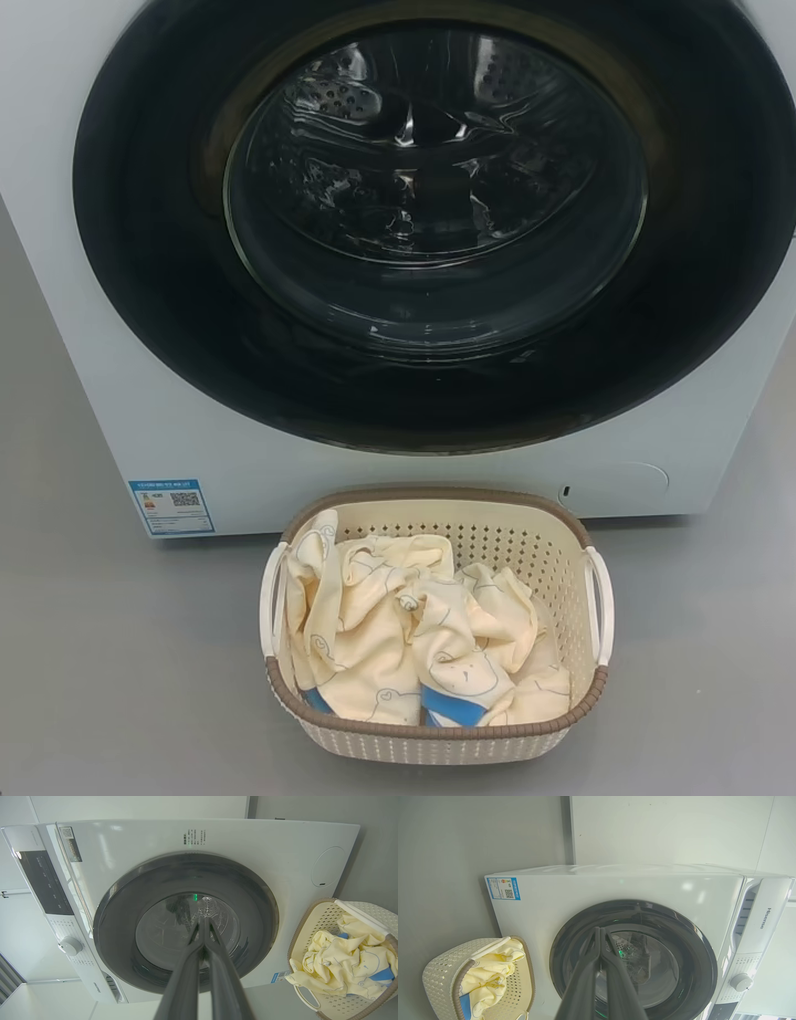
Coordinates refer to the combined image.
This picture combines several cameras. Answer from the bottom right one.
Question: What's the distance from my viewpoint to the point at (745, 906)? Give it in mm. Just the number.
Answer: 256

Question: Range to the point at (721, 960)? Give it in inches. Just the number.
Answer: 12.7

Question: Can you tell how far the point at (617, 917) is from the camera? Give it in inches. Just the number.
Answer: 11.2

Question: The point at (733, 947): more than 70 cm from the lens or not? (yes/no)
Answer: no

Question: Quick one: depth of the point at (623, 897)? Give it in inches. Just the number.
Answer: 11.0

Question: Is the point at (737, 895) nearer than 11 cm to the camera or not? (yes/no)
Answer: no

